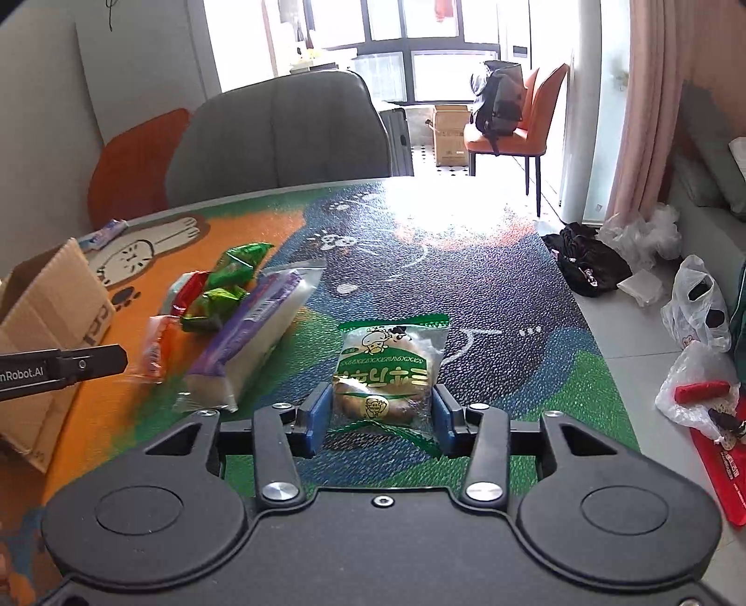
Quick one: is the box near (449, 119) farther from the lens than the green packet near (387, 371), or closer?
farther
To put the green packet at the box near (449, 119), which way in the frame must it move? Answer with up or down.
up
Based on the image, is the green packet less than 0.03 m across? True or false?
false
